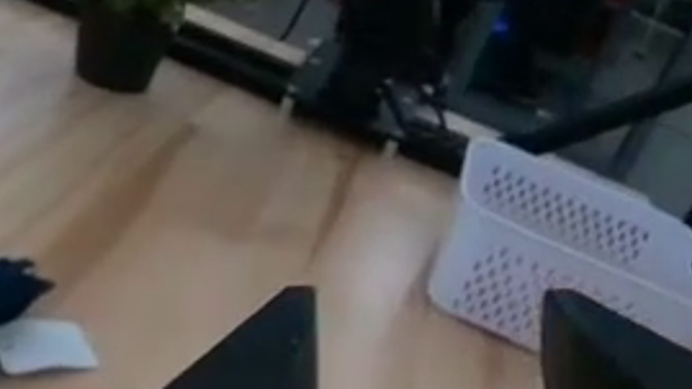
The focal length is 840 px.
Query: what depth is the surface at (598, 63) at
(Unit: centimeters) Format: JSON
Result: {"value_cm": 350.5}
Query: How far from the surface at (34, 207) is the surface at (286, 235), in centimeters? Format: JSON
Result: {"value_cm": 17.4}
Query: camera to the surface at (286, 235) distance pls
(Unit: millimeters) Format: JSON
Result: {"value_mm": 601}
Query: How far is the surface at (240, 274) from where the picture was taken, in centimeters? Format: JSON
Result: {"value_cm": 53.7}
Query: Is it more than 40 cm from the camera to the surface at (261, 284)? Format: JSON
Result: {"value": true}
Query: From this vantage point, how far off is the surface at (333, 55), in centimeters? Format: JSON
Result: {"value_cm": 87.0}
